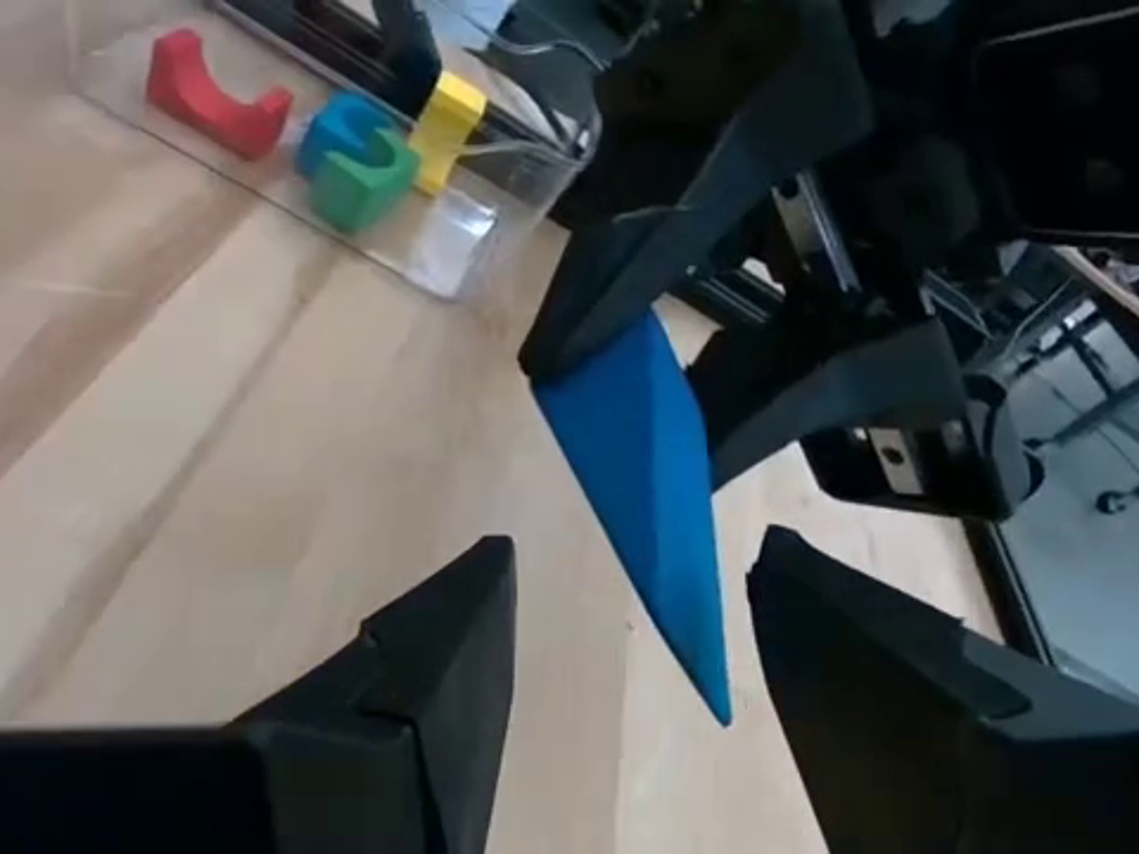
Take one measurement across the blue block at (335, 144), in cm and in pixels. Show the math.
Actual size: about 5.2 cm
Edges: (308, 176), (371, 102)
Size in pixels = sqrt((371 - 308)^2 + (176 - 102)^2) = 97 px
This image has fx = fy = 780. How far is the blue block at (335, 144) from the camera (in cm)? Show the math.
Depth = focal length * actual size / size in pixels = 780 * 5.2 / 97 = 41.8 cm
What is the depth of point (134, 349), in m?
0.30
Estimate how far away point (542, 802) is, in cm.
27.1
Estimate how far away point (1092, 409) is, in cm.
322.5
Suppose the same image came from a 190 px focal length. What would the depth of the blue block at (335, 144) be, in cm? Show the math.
Depth = focal length * actual size / size in pixels = 190 * 5.2 / 97 = 10.2 cm
